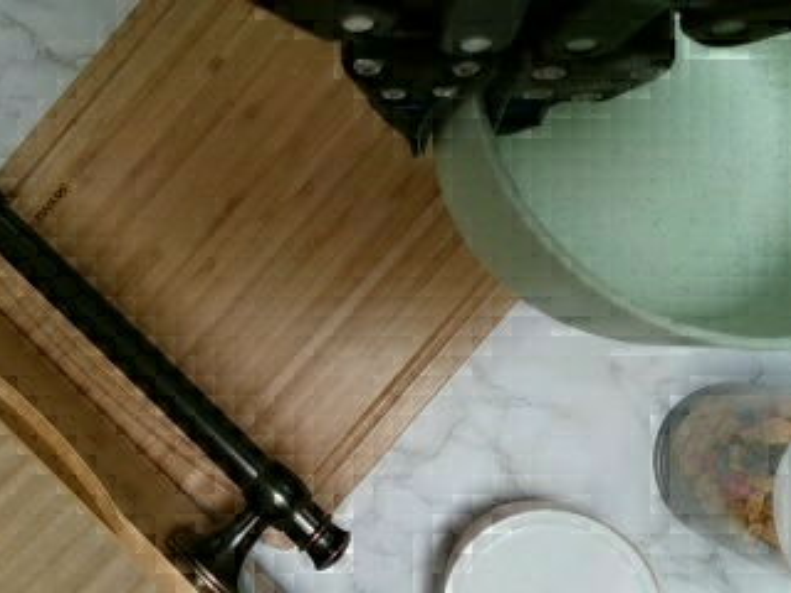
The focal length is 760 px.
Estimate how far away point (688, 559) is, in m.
0.466
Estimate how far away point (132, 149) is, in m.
0.485
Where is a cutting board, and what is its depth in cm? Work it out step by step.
Position in the image: (255, 223)
Edge pixels: (99, 55), (441, 385)
Apparent size = sqrt((441 - 99)^2 + (385 - 55)^2) = 475 px
Real size ≈ 30.2 cm
Distance = focal length * real size / apparent size = 760 * 30.2 / 475 = 48.3 cm
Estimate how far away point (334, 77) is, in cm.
47.7
